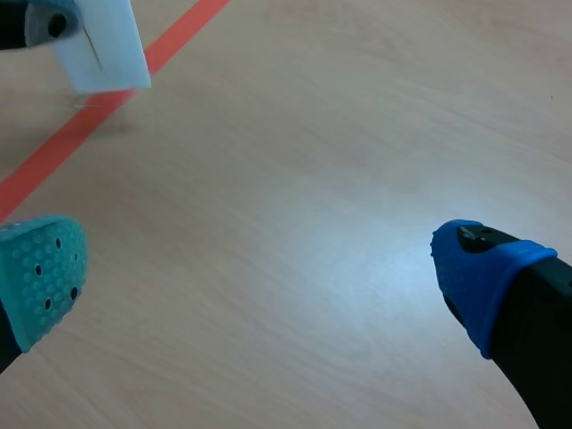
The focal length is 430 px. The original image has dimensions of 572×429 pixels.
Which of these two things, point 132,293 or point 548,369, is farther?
point 132,293

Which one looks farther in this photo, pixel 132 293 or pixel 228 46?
pixel 228 46

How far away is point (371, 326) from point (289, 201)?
0.103 meters

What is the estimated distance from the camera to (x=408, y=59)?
37.2cm

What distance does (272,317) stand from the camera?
0.273 meters

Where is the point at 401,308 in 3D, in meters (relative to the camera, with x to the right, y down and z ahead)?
(0.078, 0.064, 0.284)

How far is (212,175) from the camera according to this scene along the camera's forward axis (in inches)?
12.09

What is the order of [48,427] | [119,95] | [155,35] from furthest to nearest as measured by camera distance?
[155,35]
[119,95]
[48,427]

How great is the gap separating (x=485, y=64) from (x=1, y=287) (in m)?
0.409

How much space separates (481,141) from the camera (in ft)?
1.138

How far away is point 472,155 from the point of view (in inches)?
13.38

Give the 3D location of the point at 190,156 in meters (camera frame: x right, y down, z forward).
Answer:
(-0.069, -0.042, 0.311)

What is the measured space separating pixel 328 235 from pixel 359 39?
18.8 centimetres

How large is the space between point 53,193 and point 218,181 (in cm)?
11.0

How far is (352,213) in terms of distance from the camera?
0.308 metres

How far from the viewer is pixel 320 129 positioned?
33.2 centimetres

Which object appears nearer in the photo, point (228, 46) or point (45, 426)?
point (45, 426)

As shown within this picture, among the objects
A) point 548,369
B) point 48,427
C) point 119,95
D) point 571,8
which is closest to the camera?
point 548,369

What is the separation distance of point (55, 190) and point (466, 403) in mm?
305

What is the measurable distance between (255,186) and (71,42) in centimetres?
14.1

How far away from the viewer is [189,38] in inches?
13.87

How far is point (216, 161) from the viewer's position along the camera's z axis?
0.312 meters

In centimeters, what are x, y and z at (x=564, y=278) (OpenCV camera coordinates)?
(5.0, 1.1, 7.4)
